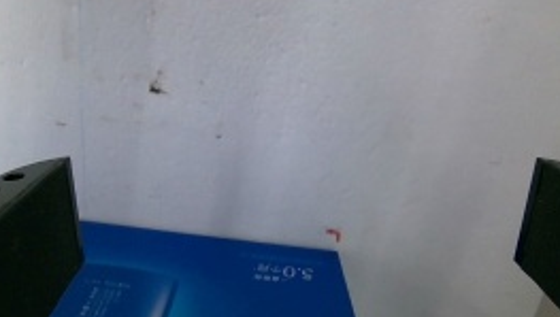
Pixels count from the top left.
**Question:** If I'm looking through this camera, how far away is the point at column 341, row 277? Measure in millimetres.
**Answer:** 256 mm

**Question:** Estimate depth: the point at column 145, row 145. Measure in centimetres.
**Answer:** 25.3 cm

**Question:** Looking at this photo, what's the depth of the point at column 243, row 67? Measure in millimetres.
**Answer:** 242 mm

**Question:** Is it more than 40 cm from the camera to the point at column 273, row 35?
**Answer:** no

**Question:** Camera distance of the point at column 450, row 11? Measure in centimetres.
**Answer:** 24.0 cm

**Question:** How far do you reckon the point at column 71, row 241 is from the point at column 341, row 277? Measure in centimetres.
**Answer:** 18.2 cm

